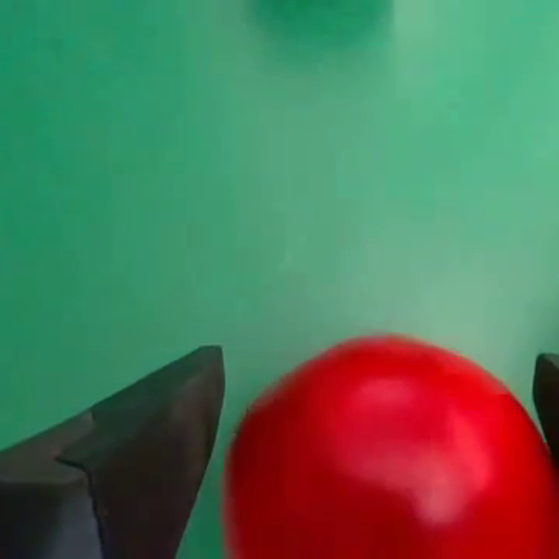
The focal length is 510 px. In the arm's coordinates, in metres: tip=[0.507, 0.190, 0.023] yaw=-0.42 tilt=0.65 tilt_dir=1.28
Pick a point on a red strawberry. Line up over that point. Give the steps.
Red strawberry: at (393, 451)
Going straight down, the gripper lands at: (385, 369)
Offset right in the image ≈ 0.002 m
Offset up in the image ≈ -0.016 m
Image right, in the arm's axes = (cos(yaw), sin(yaw)) = (cos(-0.42), sin(-0.42)) = (0.913, -0.408)
Image up, in the arm's axes = (-sin(yaw), cos(yaw)) = (0.408, 0.913)
Move = offset right * image right + offset up * image up = 0.002 * (0.913, -0.408) + (-0.016) * (0.408, 0.913) = (-0.005, -0.015) m
Goal = tip + move = (0.507, 0.190) + (-0.005, -0.015) = (0.502, 0.175) m
Distance to move = sqrt((-0.005)^2 + (-0.015)^2) = 0.016 m
Lined up already (within 0.02 m)? 0.016 < 0.02, so yes
